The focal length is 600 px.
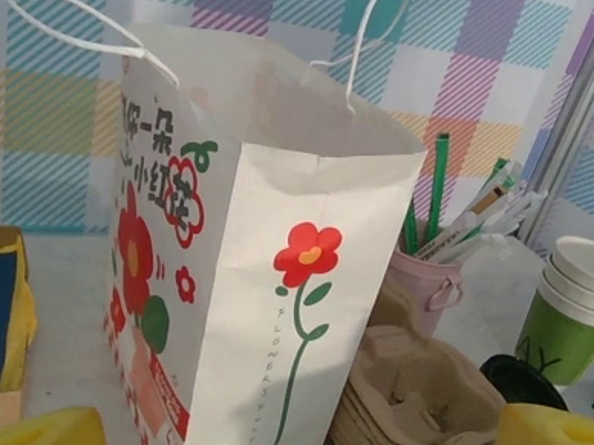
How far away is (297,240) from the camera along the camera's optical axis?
1.039 feet

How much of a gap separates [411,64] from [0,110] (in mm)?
483

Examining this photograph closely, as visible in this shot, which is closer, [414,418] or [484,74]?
[414,418]

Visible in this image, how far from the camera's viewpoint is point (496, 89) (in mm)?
844

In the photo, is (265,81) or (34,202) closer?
(265,81)

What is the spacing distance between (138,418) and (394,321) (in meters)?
0.215

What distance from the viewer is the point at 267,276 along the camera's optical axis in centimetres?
32.0

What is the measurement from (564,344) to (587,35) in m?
0.508

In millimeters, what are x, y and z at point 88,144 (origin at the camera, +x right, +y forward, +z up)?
(-227, 650, 85)

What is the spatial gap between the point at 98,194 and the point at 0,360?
0.287 meters

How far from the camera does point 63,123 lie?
24.73 inches

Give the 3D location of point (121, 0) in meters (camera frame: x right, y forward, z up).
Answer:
(-0.174, 0.591, 0.221)

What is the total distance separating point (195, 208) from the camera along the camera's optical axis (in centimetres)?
31.2

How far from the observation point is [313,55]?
70.5 centimetres

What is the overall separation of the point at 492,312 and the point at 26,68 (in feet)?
1.915

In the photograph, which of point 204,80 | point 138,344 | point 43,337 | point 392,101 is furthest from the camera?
point 392,101

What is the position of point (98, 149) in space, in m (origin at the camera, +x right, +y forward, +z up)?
(-0.218, 0.658, 0.081)

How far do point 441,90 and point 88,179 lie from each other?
468 millimetres

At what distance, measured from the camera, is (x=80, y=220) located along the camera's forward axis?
2.264 feet

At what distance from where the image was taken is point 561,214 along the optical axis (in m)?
0.957

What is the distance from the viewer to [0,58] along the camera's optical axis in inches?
22.58

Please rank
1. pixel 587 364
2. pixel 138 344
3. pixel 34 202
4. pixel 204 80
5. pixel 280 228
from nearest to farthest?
1. pixel 280 228
2. pixel 138 344
3. pixel 204 80
4. pixel 587 364
5. pixel 34 202
